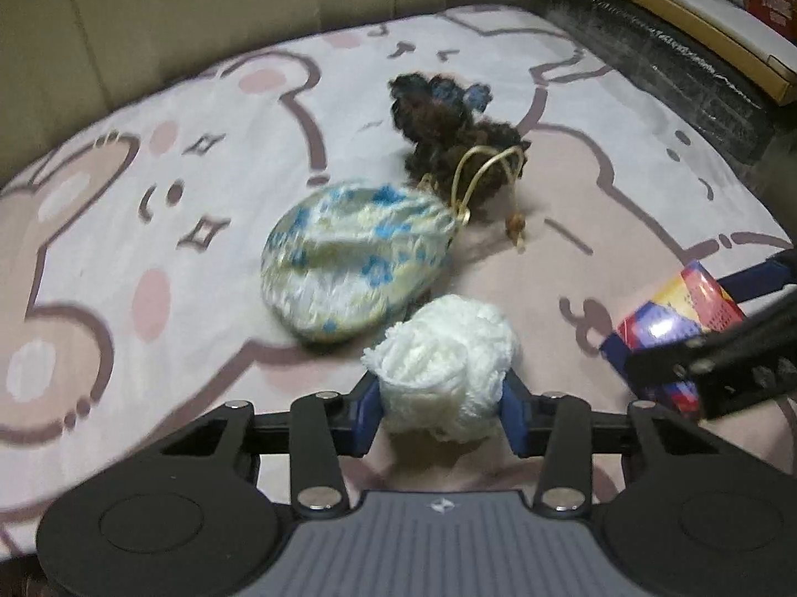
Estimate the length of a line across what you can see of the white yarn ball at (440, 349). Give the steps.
Actual size ≈ 5.2 cm
Endpoints: (419, 429), (456, 295)
Size in the image = sqrt((456 - 419)^2 + (429 - 295)^2) = 139 px
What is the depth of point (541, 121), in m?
0.31
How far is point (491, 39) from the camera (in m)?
0.40
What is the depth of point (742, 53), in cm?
27.3
